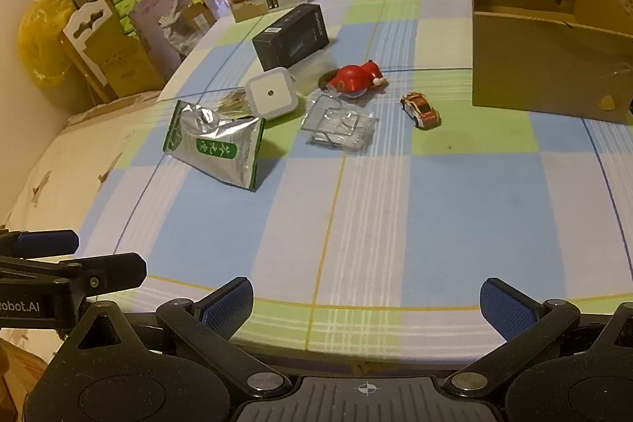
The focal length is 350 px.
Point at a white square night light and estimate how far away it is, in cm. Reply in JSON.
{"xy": [271, 97], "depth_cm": 44.3}
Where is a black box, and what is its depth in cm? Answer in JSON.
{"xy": [291, 36], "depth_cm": 49.1}
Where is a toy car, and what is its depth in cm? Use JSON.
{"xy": [421, 111], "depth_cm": 39.9}
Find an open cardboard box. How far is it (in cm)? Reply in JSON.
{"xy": [549, 34], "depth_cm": 30.9}
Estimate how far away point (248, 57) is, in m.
0.599
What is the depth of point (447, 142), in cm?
38.7
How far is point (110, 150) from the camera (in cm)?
101.4
